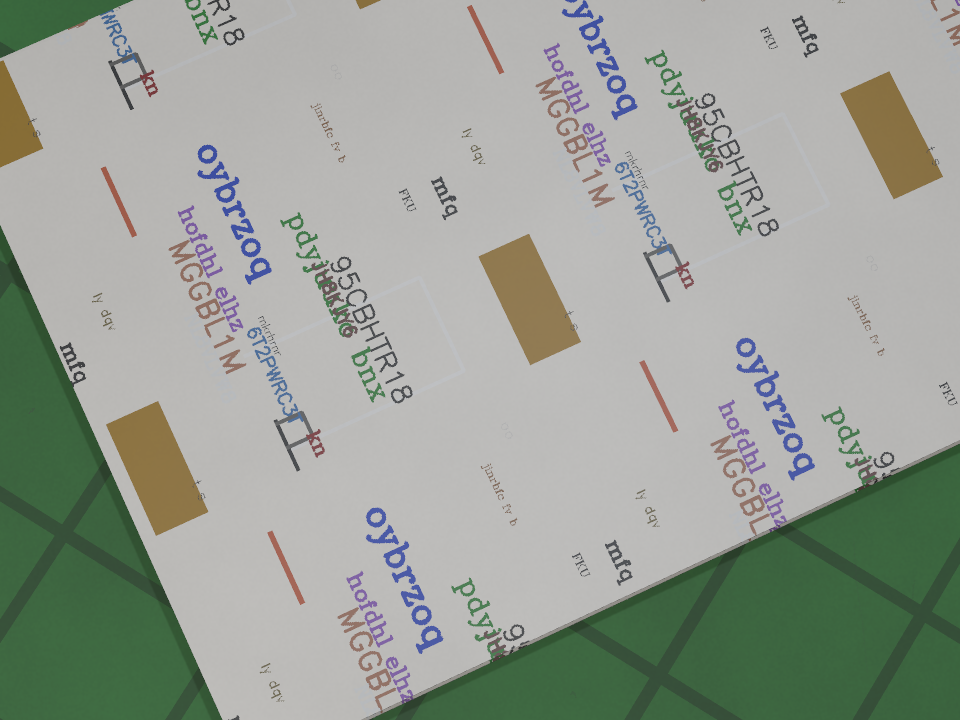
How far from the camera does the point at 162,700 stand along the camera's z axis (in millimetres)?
599

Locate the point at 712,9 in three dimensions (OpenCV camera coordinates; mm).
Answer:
(50, -76, 619)

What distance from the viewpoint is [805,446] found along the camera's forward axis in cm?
60.1

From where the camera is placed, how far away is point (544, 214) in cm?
60.9

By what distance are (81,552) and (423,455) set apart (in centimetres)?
7.5

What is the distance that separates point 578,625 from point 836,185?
0.109 metres

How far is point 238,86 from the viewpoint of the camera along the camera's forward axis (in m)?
0.613

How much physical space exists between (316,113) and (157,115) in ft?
0.111

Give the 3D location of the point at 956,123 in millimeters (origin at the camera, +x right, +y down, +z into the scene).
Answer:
(102, -51, 615)

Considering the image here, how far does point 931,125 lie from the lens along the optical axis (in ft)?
2.018

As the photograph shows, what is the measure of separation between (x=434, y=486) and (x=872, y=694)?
102mm

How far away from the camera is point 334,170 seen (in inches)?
24.01

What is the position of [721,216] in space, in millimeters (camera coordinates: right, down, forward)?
(51, -31, 610)

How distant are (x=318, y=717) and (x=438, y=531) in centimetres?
4.6

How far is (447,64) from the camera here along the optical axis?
2.017 feet

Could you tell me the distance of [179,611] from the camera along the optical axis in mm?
591

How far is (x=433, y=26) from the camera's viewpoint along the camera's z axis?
616mm

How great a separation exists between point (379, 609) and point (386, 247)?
0.252 feet
